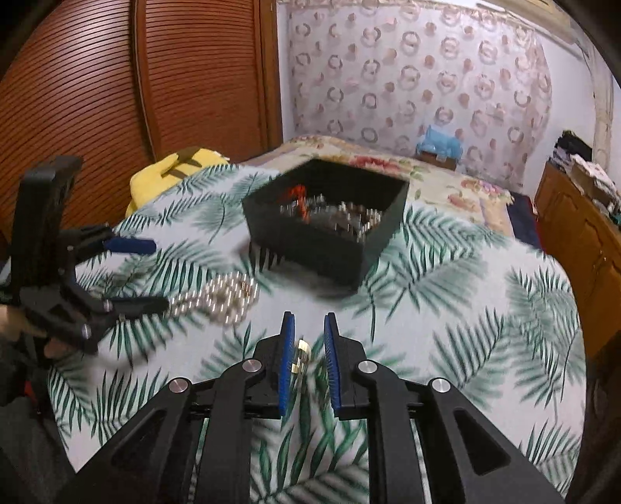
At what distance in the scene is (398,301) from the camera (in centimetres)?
19.4

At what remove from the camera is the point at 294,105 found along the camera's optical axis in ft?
6.507

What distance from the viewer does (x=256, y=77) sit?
100.8cm

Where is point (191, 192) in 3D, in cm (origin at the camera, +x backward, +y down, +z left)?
(-36.7, -12.0, 20.4)

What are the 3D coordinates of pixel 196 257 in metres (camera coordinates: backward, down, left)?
(-0.246, -0.005, 0.126)

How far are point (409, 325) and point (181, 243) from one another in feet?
0.870

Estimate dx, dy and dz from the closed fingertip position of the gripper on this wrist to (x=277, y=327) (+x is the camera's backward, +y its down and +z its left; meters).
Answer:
(-0.053, 0.016, 0.026)

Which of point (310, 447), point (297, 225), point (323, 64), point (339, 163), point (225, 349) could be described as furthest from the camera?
point (323, 64)

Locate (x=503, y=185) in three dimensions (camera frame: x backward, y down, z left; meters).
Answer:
(-1.432, -0.633, -1.627)

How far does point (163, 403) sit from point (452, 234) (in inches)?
12.07

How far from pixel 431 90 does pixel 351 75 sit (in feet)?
2.236

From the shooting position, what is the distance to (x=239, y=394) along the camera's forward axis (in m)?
0.064

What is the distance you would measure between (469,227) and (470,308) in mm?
134

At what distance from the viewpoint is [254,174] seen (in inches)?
15.27

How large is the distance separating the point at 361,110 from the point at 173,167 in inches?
68.54

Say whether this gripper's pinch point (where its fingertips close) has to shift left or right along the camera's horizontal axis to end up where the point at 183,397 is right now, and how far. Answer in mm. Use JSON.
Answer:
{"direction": "left", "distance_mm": 42}

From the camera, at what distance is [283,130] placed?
215.6 cm

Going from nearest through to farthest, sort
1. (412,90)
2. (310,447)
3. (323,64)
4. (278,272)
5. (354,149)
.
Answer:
(310,447) < (278,272) < (354,149) < (412,90) < (323,64)

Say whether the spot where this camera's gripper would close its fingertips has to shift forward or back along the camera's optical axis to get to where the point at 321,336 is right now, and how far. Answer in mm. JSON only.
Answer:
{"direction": "forward", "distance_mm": 46}

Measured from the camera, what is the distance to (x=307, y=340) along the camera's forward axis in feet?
0.569

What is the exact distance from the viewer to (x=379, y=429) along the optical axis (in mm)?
51

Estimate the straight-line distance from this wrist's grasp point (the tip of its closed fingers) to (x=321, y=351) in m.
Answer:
0.048

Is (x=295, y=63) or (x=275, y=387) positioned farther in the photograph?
(x=295, y=63)

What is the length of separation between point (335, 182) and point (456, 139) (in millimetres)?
1879

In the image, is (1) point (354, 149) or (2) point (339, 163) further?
(1) point (354, 149)

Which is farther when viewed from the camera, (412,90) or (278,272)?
(412,90)

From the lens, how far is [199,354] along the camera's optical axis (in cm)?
16.5
